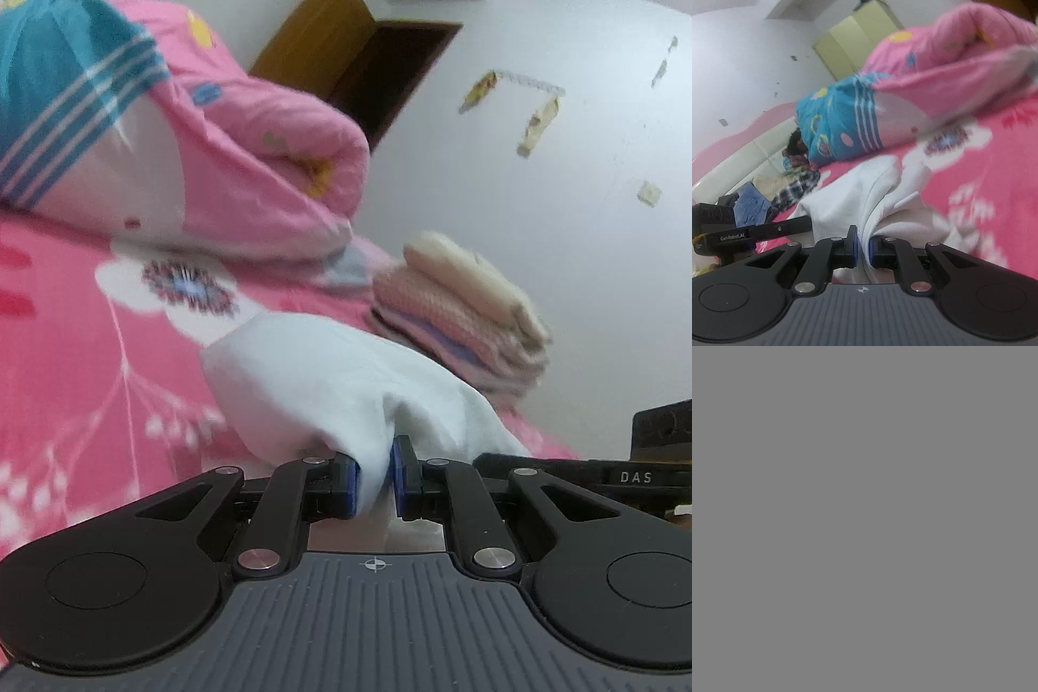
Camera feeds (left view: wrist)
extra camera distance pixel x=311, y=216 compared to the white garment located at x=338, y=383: 446 mm
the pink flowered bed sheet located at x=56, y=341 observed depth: 245 mm
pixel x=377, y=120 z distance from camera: 2115 mm
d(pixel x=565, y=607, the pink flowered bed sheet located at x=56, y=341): 325 mm
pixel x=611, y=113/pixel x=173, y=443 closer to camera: pixel x=173, y=443
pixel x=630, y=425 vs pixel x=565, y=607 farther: pixel x=630, y=425
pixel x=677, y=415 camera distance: 203 mm
